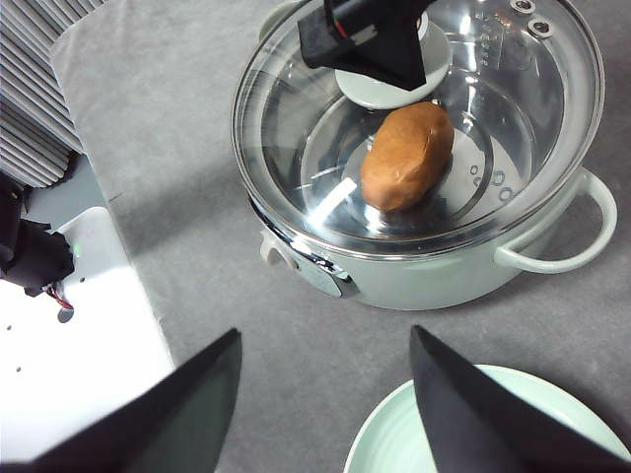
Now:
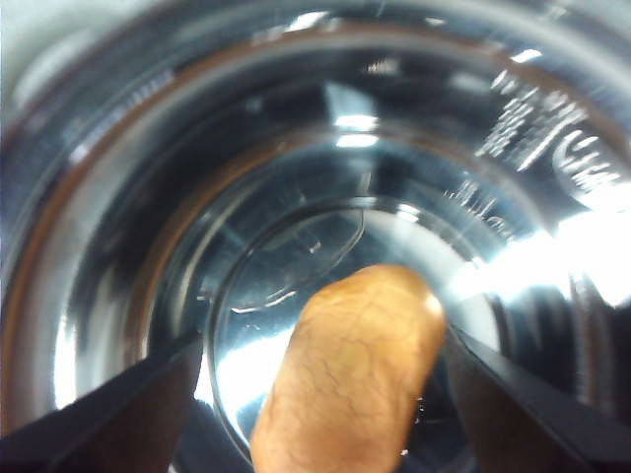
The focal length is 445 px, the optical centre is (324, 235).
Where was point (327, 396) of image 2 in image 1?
[396, 137]
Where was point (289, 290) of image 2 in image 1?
hidden
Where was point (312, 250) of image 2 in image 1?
hidden
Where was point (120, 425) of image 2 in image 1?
on the gripper
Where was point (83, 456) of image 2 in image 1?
on the gripper
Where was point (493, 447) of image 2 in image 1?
on the gripper
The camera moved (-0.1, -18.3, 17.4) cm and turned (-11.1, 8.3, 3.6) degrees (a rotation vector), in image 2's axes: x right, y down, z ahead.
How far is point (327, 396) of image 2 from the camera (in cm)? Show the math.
In image 1: (396, 137)
Lens distortion: small
Without the rotation = (396, 137) rotated by (11.1, -8.3, -3.6) degrees = (324, 40)
Parallax in y = 40 − 396 = -356 px
Pixels from centre = 40 − 235 = -195 px
Depth = (focal length × move down − pixels from centre × move ahead) / parallax = (445 × (-18.3) − (-195) × 17.4) / (-356) = (-8143.5 − (-3393)) / (-356) = -4750.5 / (-356) = 13.3 cm
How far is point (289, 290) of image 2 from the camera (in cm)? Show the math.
In image 1: hidden, so can't triangulate
Estimated depth ≈ 21.6 cm
